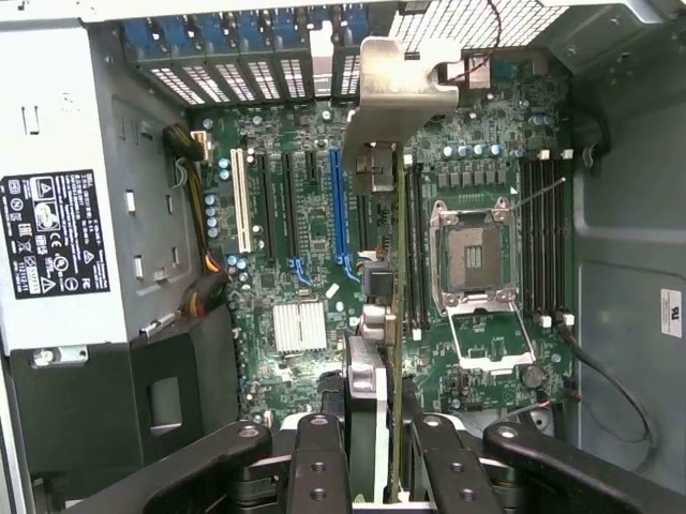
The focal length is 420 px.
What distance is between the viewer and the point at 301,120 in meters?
0.355

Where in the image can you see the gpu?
(401,268)

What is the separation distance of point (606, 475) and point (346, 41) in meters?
0.245

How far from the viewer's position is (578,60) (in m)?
0.297

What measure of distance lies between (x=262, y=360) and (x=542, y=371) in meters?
0.253

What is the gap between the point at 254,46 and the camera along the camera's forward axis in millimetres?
247

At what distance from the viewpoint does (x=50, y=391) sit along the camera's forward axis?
0.743ft

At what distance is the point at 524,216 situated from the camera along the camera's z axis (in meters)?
0.368

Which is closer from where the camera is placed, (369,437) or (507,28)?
(369,437)

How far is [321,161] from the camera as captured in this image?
361 mm

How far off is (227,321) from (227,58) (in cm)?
19.4

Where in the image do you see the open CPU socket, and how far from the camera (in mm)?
(476,252), 371 mm

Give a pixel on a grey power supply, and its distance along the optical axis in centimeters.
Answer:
(64,235), 21.9 centimeters

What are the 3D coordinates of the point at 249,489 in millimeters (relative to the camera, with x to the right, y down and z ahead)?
(-21, 51, 93)

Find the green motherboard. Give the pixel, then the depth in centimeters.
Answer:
[311, 225], 36.5 centimeters

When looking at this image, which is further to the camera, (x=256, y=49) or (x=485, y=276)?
(x=485, y=276)

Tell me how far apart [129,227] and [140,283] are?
0.034m

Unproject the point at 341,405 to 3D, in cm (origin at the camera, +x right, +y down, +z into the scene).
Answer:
(0.0, 4.3, 12.5)

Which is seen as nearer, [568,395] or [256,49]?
[256,49]

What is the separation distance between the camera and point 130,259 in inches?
9.37

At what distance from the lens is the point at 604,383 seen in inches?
13.59
